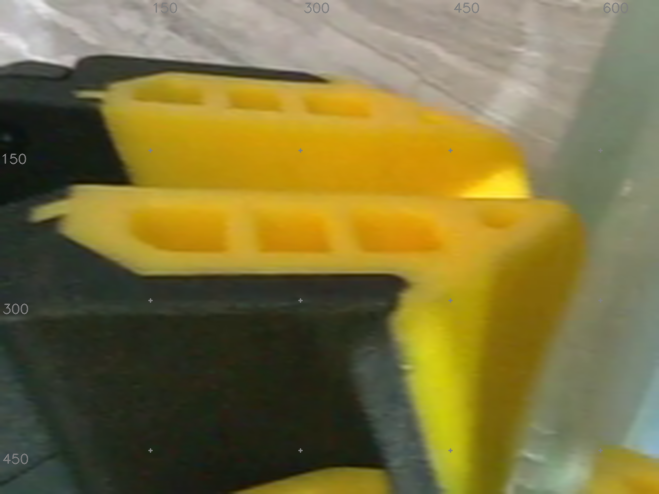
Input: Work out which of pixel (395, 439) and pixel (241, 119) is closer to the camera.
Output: pixel (395, 439)
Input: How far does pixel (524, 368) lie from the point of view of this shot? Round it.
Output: approx. 4 in
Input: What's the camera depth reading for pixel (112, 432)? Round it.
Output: approx. 3 in
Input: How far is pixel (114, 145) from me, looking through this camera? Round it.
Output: approx. 5 in
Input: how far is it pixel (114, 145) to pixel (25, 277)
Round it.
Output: approx. 2 in
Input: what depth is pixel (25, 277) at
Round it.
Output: approx. 4 in
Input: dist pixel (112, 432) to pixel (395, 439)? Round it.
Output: approx. 1 in
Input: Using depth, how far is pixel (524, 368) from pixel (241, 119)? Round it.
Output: approx. 2 in
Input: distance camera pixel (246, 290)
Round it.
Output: approx. 3 in
